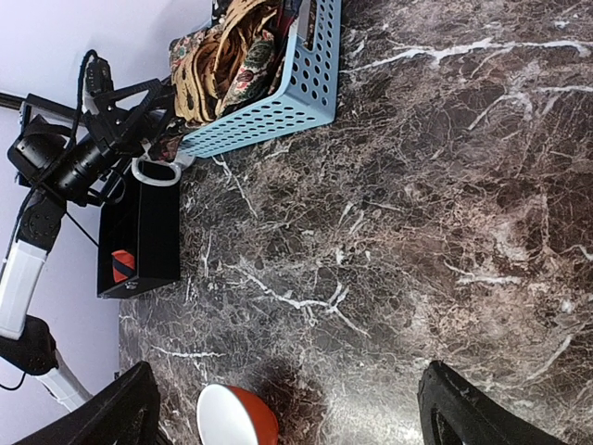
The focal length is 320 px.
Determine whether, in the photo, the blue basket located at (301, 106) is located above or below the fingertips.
above
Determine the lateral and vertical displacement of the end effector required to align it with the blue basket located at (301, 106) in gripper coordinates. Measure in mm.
right 11, up 64
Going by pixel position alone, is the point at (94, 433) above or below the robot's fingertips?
below
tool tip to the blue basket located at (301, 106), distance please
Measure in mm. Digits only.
244
